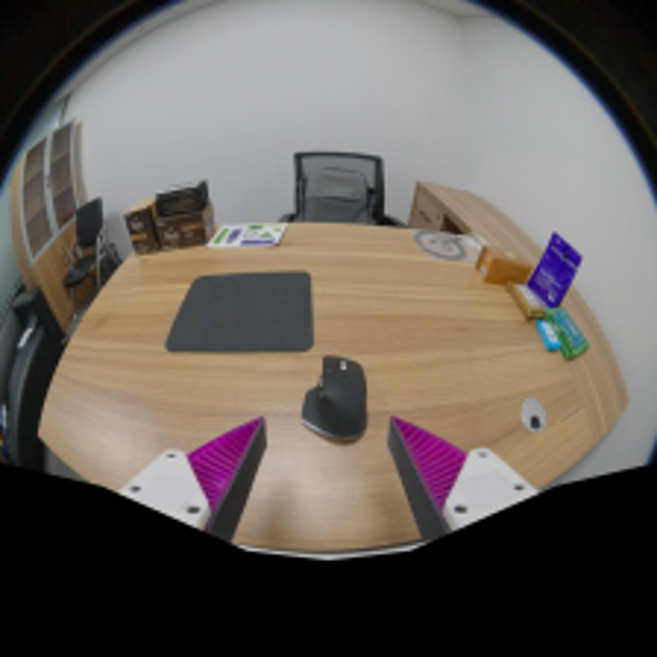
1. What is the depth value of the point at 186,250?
59.2 centimetres
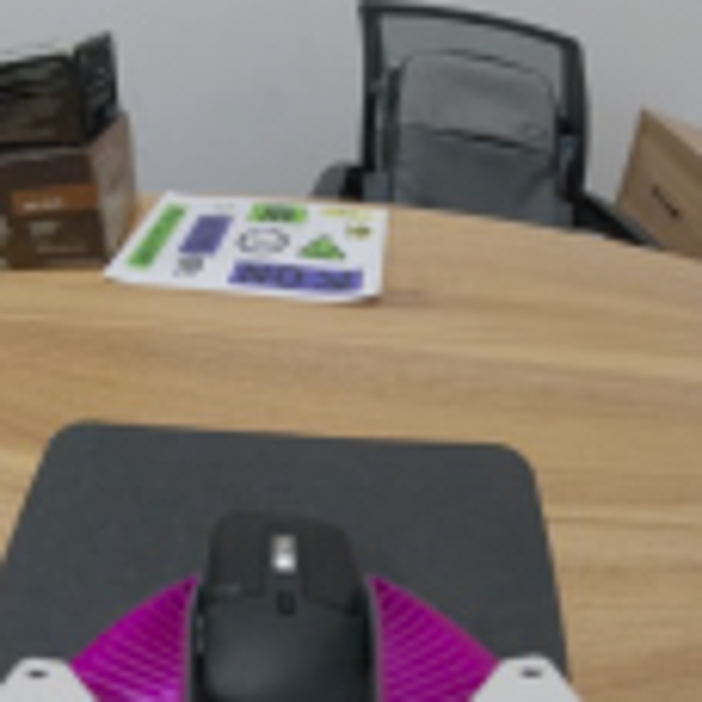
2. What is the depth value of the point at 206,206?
45.8 centimetres
